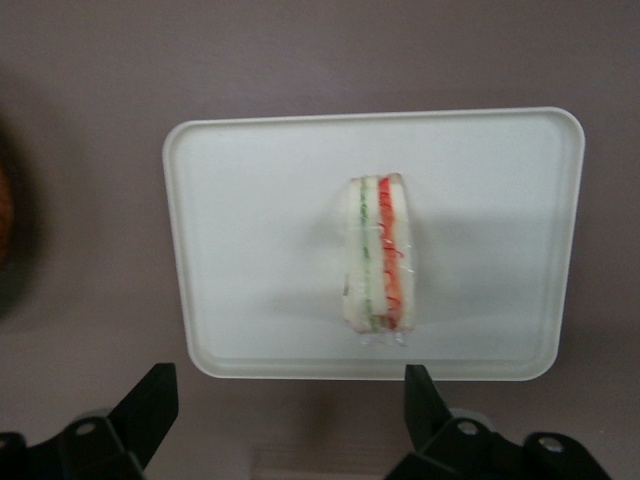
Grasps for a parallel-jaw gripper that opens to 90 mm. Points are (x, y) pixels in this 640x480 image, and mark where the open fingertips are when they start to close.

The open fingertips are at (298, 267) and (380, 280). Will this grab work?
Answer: No

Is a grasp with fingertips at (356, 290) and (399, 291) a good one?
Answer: No

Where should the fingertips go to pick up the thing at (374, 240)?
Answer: [[326, 277], [430, 278]]

